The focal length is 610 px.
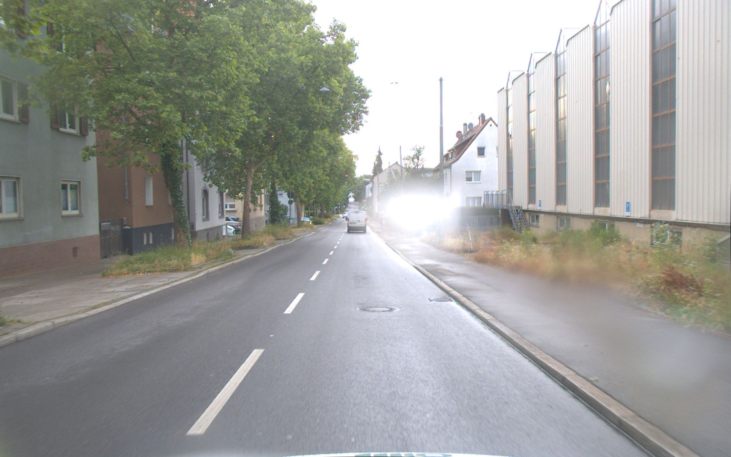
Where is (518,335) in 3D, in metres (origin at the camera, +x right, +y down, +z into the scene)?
(1.95, 1.39, 8.14)

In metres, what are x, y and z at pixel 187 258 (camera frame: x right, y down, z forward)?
(-6.03, 1.04, 20.11)

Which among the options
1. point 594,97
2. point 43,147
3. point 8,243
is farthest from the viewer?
point 594,97

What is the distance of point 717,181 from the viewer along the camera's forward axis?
20.0 metres

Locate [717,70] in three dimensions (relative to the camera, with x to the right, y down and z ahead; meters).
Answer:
(11.20, -4.75, 19.88)

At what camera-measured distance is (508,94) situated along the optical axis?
47.5 metres

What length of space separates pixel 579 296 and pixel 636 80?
17325 mm

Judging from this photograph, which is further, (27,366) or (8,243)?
(8,243)

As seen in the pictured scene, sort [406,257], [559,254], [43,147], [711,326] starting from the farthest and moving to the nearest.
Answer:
[406,257] > [43,147] > [559,254] > [711,326]

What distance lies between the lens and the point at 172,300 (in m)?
12.5

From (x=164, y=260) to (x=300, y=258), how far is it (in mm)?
7365

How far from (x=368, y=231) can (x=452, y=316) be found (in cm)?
5513

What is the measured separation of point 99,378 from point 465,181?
216 ft

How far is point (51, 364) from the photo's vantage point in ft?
22.6

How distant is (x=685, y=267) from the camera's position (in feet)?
42.0

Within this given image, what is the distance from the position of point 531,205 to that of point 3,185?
31290 mm

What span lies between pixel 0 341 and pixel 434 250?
76.0ft

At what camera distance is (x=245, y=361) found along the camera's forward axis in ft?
22.4

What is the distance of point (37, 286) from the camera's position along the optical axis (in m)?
16.7

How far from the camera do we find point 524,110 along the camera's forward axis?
42535 mm

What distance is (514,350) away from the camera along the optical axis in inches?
297

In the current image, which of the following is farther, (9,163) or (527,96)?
(527,96)

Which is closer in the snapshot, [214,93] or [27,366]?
[27,366]
